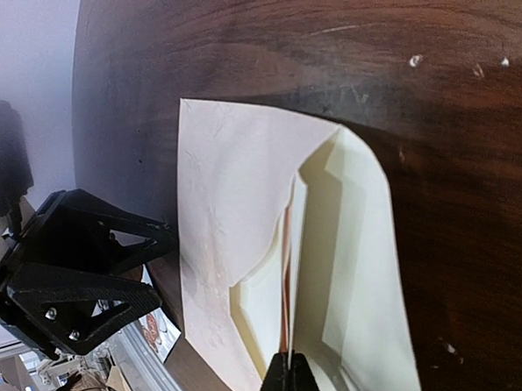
how far should the hand go to the side and up or down to be in front of the envelope near <261, 167>
Report lengths in inches. No need to be exact. Use signs: + is right and down.

(+0, -2)

Would the gripper still be short of the envelope near <261, 167> after advancing 3 inches in the direction it points? Reply YES or NO.

NO

